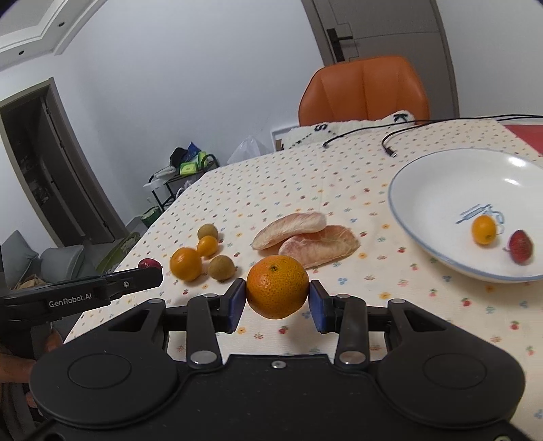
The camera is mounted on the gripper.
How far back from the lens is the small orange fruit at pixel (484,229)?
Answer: Roughly 159 mm
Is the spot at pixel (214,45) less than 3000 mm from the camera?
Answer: Yes
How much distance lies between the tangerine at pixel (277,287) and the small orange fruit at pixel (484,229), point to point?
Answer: Roughly 175 mm
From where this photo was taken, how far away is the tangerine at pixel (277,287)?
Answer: Roughly 129 mm
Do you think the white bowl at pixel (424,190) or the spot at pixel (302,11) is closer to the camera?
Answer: The white bowl at pixel (424,190)
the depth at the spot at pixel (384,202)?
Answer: Roughly 278 mm
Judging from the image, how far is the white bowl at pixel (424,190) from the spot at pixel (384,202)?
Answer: Roughly 52 mm
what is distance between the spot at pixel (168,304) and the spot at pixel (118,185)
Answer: Roughly 2761 mm
